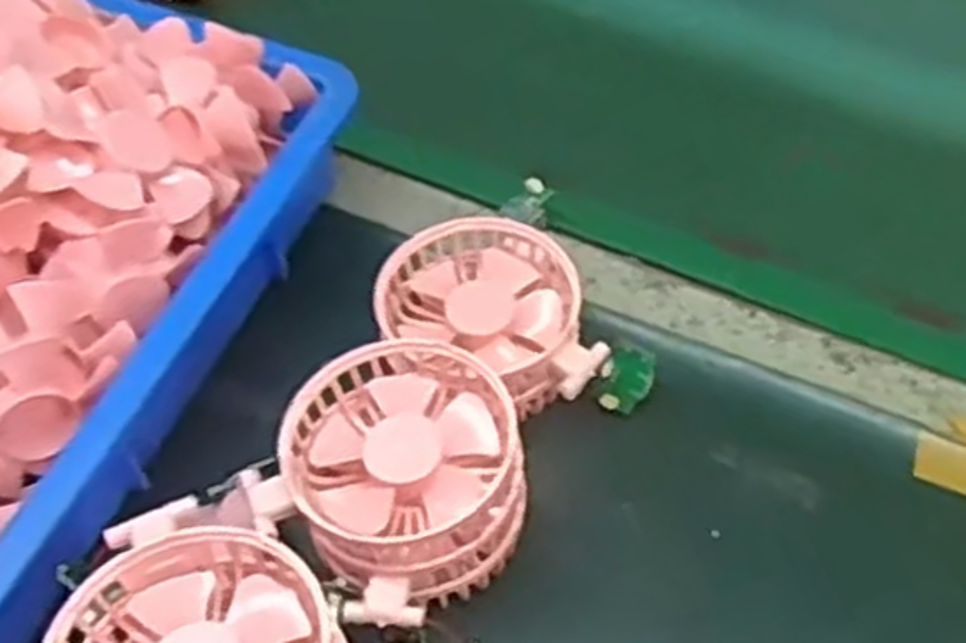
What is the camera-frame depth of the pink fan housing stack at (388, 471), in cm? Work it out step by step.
Opposite edges: (413, 339), (413, 602)
Physical span parallel to the image plane ~ 10.8 cm
Span in the image = 602 - 339 = 263 px
Focal length ~ 1140 px
Distance = focal length * physical span / span in the image = 1140 * 10.8 / 263 = 46.8 cm
